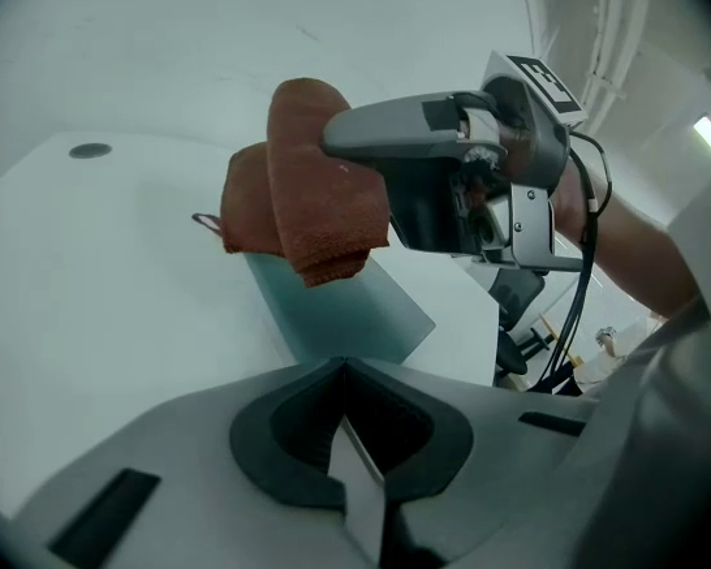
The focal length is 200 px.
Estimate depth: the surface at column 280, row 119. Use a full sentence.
In camera coordinates, the surface at column 280, row 119 has a depth of 10.7 cm.
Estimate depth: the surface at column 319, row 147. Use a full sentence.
In camera coordinates, the surface at column 319, row 147 has a depth of 11.2 cm.
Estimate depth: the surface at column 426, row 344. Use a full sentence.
In camera coordinates, the surface at column 426, row 344 has a depth of 23.6 cm.
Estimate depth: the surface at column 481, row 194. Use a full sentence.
In camera coordinates, the surface at column 481, row 194 has a depth of 13.2 cm.
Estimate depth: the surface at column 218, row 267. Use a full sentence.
In camera coordinates, the surface at column 218, row 267 has a depth of 14.9 cm.
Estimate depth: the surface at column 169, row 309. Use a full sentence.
In camera coordinates, the surface at column 169, row 309 has a depth of 10.3 cm.
